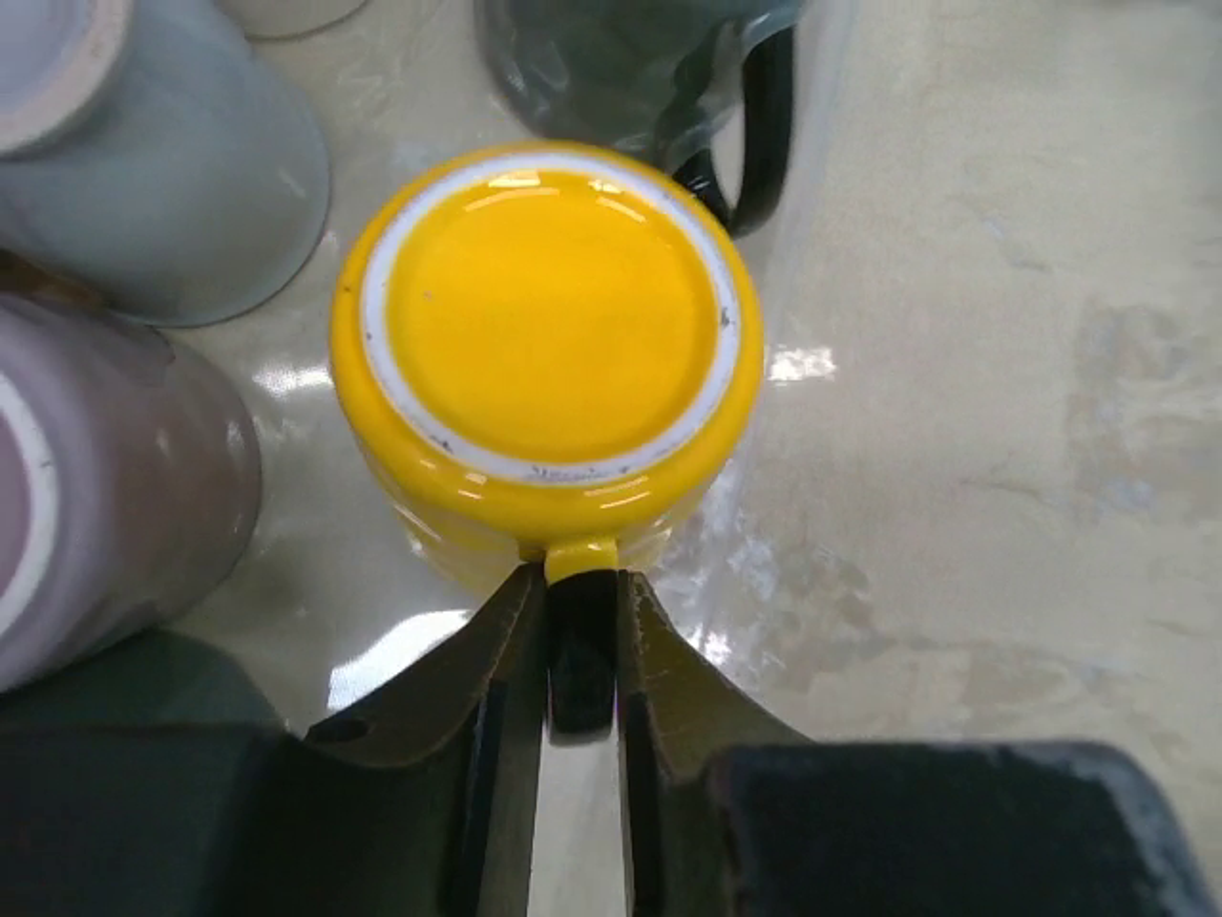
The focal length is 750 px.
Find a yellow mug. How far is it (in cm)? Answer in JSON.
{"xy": [545, 325], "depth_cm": 13.5}
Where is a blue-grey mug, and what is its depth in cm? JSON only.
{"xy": [172, 172], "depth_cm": 15.5}
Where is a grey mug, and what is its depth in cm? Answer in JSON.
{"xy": [631, 67], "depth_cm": 17.9}
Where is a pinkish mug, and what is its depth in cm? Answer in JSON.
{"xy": [96, 478], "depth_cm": 13.5}
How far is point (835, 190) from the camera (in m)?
0.249
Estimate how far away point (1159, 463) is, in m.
0.275
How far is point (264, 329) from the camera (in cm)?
21.8
